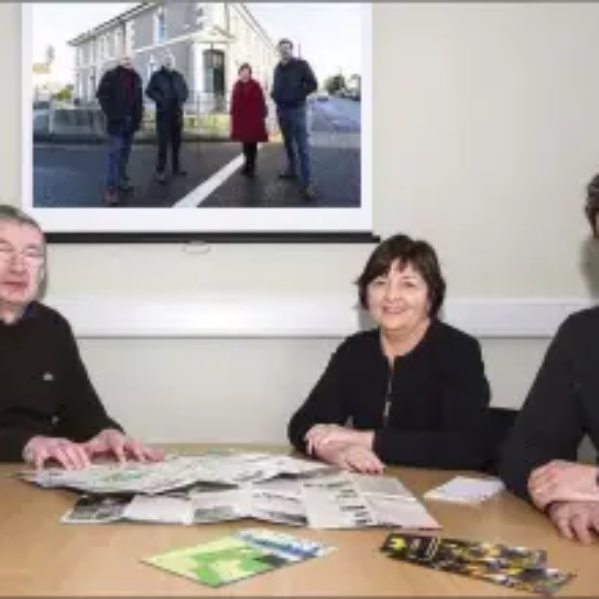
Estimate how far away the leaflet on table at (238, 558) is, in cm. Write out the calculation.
Edge pixels: (143, 561), (331, 548)
True span ~ 26.0 cm
Apparent span = sqrt((331 - 143)**2 + (561 - 548)**2) = 188 px
Focal length ~ 890 px
Distance = focal length * true span / apparent span = 890 * 26.0 / 188 = 123.1 cm
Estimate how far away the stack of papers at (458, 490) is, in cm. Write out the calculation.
Edge pixels: (423, 497), (503, 485)
True span ~ 16.1 cm
Apparent span = sqrt((503 - 423)**2 + (497 - 485)**2) = 81 px
Distance = focal length * true span / apparent span = 890 * 16.1 / 81 = 176.9 cm
